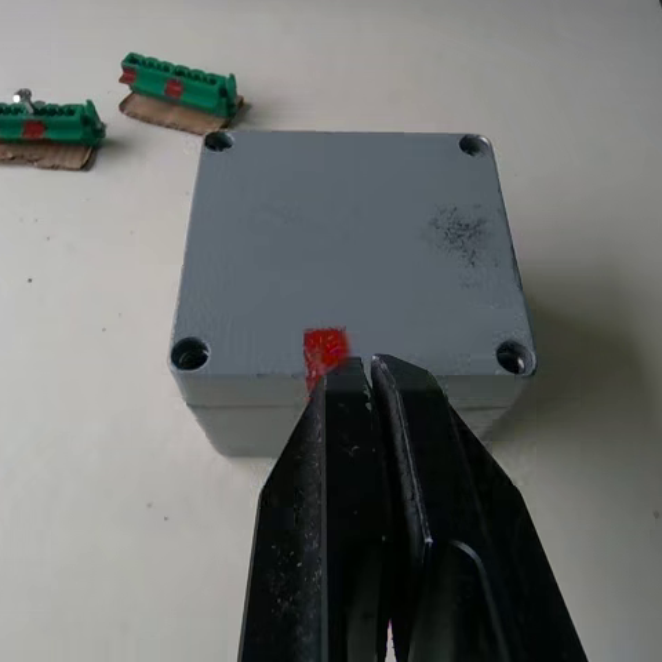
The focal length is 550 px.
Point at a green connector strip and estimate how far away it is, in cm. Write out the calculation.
Pixel: (210, 93)
Opposite edges: (123, 73), (235, 97)
Span in the image = √((235 - 123)² + (97 - 73)²) = 115 px
Real span ≈ 4.8 cm
Depth = focal length · real span / span in the image = 550 · 4.8 / 115 = 23.0 cm
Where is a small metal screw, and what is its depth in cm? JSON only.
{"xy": [22, 97], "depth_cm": 20.2}
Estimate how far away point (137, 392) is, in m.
0.172
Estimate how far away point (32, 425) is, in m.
0.166
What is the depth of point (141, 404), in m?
0.170
